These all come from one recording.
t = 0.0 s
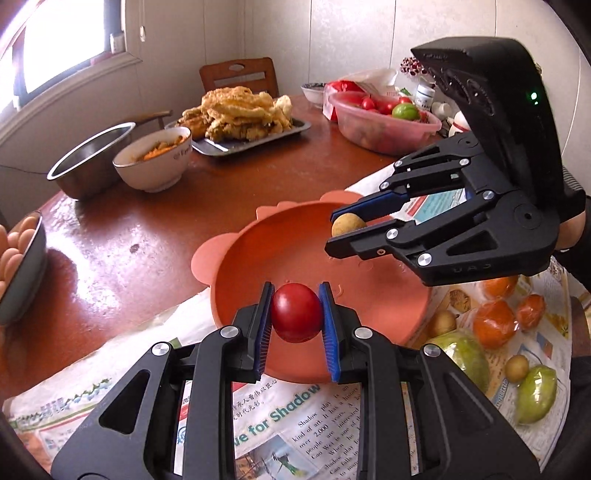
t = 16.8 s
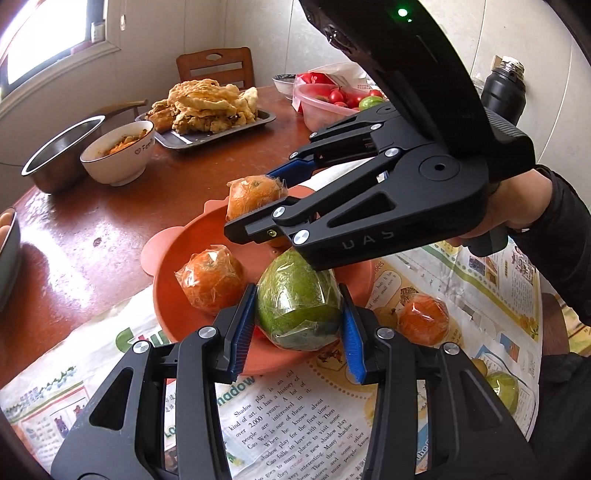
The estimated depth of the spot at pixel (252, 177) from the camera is 14.3 cm.
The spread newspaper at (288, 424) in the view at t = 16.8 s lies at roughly 10.0 cm from the camera.
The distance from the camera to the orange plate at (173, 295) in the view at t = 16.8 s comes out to 13.0 cm.
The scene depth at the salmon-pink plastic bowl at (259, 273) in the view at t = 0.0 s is 16.4 cm.
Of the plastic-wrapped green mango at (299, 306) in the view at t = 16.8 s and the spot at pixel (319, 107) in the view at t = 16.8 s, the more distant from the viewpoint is the spot at pixel (319, 107) in the view at t = 16.8 s.
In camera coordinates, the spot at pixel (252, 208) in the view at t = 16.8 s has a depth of 13.4 cm.
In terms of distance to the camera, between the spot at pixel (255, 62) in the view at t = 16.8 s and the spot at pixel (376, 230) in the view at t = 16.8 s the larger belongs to the spot at pixel (255, 62) in the view at t = 16.8 s.
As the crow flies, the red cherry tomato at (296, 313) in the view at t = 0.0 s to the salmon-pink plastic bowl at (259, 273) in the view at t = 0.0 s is 7.2 cm.
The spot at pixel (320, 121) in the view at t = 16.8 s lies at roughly 32.1 cm from the camera.
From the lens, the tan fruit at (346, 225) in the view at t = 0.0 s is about 15.1 cm away.
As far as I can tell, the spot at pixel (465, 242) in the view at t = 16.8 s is 13.4 cm from the camera.
